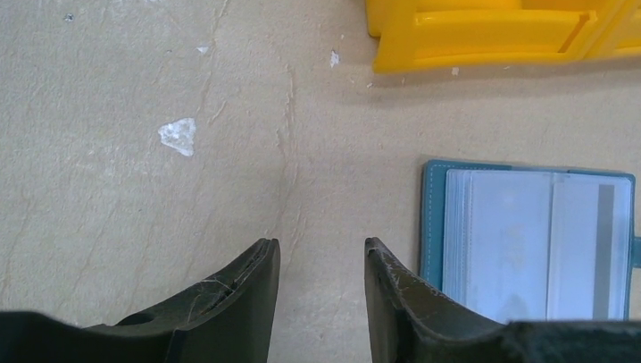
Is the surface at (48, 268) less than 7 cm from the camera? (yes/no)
no
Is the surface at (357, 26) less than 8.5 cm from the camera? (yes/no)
no
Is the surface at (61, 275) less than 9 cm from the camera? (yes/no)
no
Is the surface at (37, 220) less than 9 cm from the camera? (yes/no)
no
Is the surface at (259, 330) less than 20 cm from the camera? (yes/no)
yes
